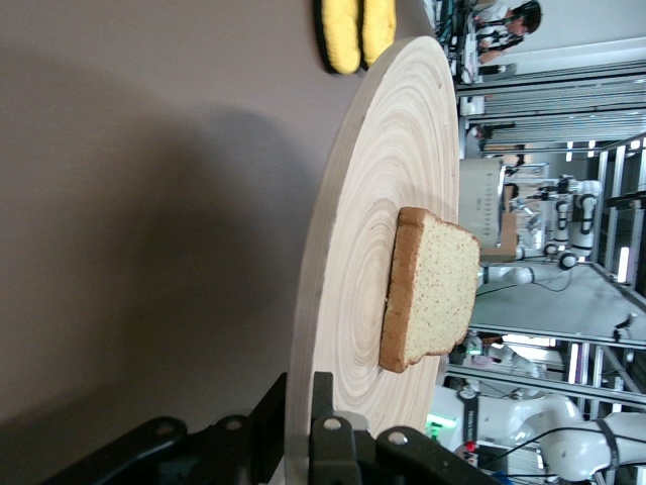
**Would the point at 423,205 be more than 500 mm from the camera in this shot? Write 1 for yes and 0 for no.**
0

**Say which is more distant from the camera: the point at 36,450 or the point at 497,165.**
The point at 497,165.

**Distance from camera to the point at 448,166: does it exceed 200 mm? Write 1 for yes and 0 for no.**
1

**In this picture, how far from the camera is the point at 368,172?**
Approximately 192 mm.

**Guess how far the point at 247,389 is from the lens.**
Approximately 282 mm.

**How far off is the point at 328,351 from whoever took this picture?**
Approximately 181 mm.

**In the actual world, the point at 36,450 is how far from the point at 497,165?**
Approximately 1072 mm.

